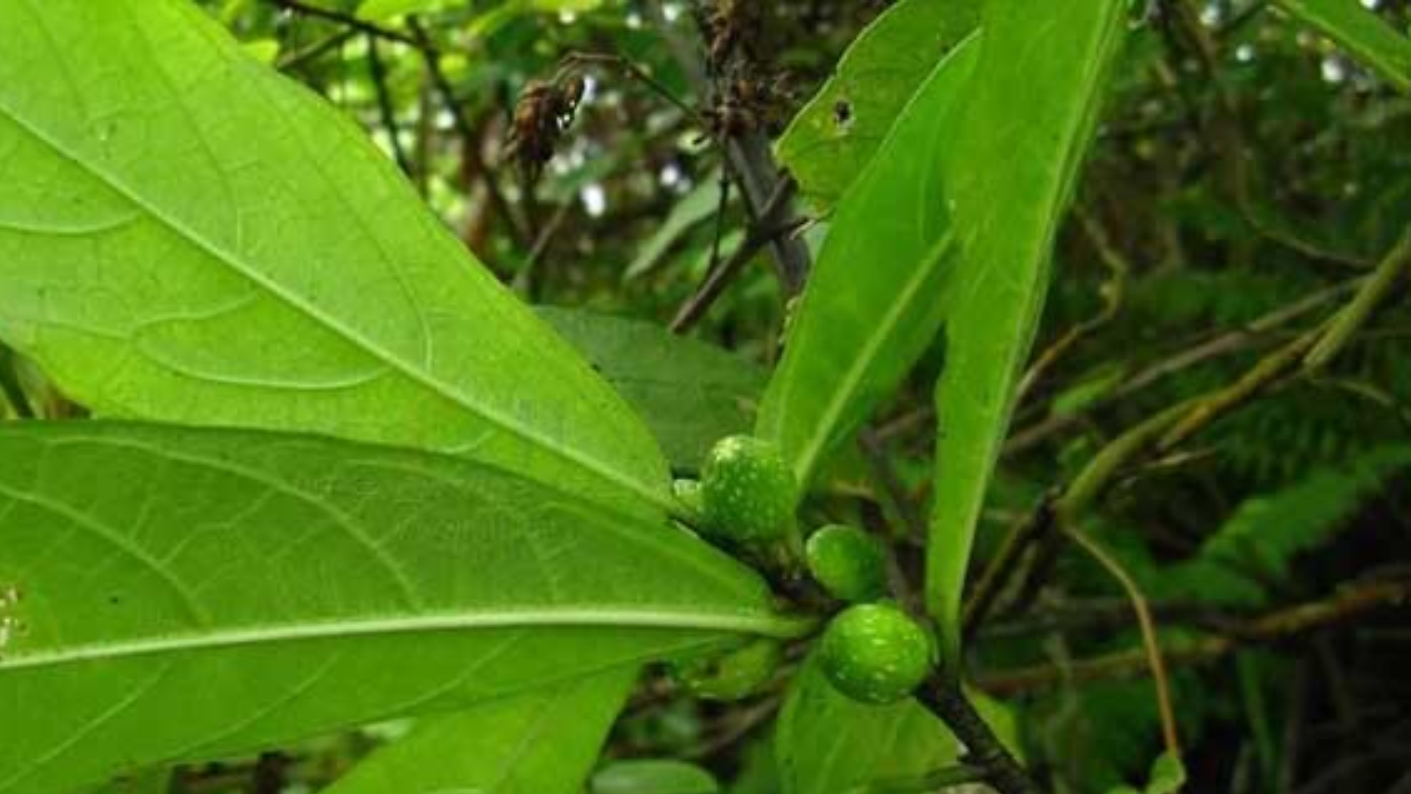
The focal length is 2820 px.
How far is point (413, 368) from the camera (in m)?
0.253
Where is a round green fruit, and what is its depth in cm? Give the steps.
Position in the image: (875, 652)
Endpoints: (820, 645), (932, 662)
Size in the image = √((932 - 820)² + (662 - 645)²) = 113 px
True size ≈ 1.0 cm
Distance from the camera = focal length · true size / size in the image = 2820 · 1.0 / 113 = 25.0 cm
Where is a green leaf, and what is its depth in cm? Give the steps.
Position in the image: (872, 288)
Endpoints: (797, 478), (967, 43)
Size in the image = √((967 - 797)² + (478 - 43)²) = 467 px
True size ≈ 4.3 cm
Distance from the camera = focal length · true size / size in the image = 2820 · 4.3 / 467 = 26.0 cm
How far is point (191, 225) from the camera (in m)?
0.245
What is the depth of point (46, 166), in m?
0.241
